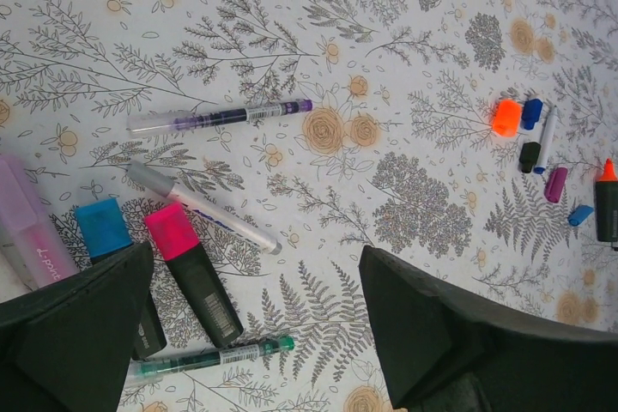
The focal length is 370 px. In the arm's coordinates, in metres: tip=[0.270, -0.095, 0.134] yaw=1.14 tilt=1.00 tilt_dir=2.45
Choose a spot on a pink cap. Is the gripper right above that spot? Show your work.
Pink cap: at (172, 231)
Spot straight below the gripper: (197, 248)
Gap right in the picture ≈ -0.016 m
Gap up in the picture ≈ 0.011 m
Picture right, in the arm's axes = (cos(yaw), sin(yaw)) = (cos(1.14), sin(1.14)) = (0.418, 0.909)
Picture up, in the arm's axes = (-sin(yaw), cos(yaw)) = (-0.909, 0.418)
Move = gap right × picture right + gap up × picture up = -0.016 × (0.418, 0.909) + 0.011 × (-0.909, 0.418) = (-0.017, -0.010) m
New position = tip + move = (0.270, -0.095) + (-0.017, -0.010) = (0.253, -0.105) m
Distance to move = √((-0.017)² + (-0.010)²) = 0.01972 m
Lined up (within 0.02 m)? 0.01972 < 0.02, so yes
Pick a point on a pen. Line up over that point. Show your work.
Pen: at (177, 122)
Spot straight below the gripper: (197, 248)
Gap right in the picture ≈ -0.014 m
Gap up in the picture ≈ 0.087 m
Picture right, in the arm's axes = (cos(yaw), sin(yaw)) = (cos(1.14), sin(1.14)) = (0.418, 0.909)
Picture up, in the arm's axes = (-sin(yaw), cos(yaw)) = (-0.909, 0.418)
Move = gap right × picture right + gap up × picture up = -0.014 × (0.418, 0.909) + 0.087 × (-0.909, 0.418) = (-0.085, 0.024) m
New position = tip + move = (0.270, -0.095) + (-0.085, 0.024) = (0.185, -0.071) m
Distance to move = √((-0.085)² + 0.024²) = 0.088 m
Lined up before the move (within 0.02 m)? 0.088 ≥ 0.02, so no
